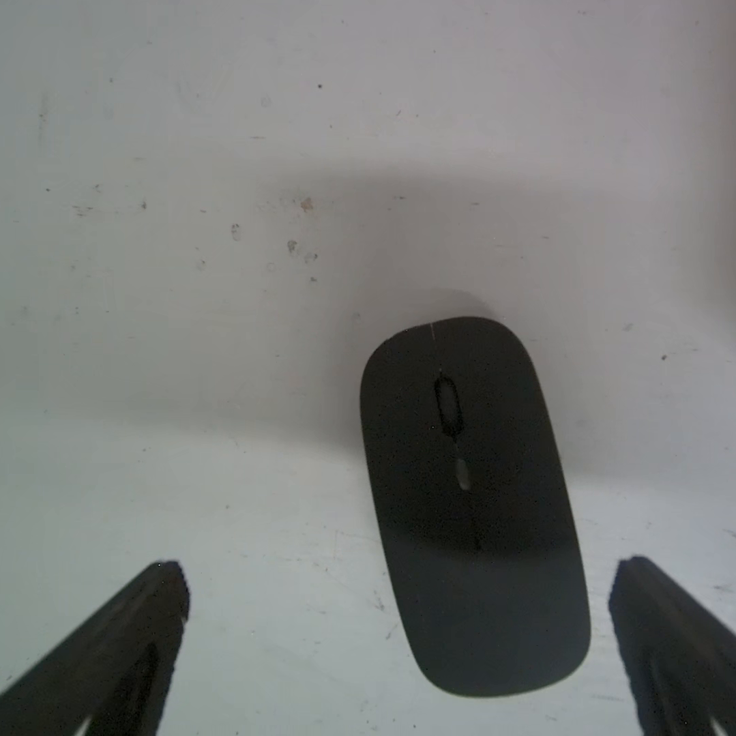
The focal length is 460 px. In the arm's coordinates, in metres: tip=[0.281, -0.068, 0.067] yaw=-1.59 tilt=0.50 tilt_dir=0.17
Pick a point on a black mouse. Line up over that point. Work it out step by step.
Black mouse: at (465, 473)
Going straight down, the gripper lands at: (418, 504)
Offset right in the picture ≈ 0.014 m
Offset up in the picture ≈ 0.009 m
Picture right, in the arm's axes = (cos(yaw), sin(yaw)) = (cos(-1.59), sin(-1.59)) = (-0.019, -1.000)
Picture up, in the arm's axes = (-sin(yaw), cos(yaw)) = (1.000, -0.019)
Move = offset right * picture right + offset up * picture up = 0.014 * (-0.019, -1.000) + 0.009 * (1.000, -0.019) = (0.009, -0.014) m
Target = tip + move = (0.281, -0.068) + (0.009, -0.014) = (0.290, -0.082) m
Distance to move = sqrt(0.009^2 + (-0.014)^2) = 0.017 m
Lined up before the move (within 0.02 m)? 0.017 < 0.02, so yes
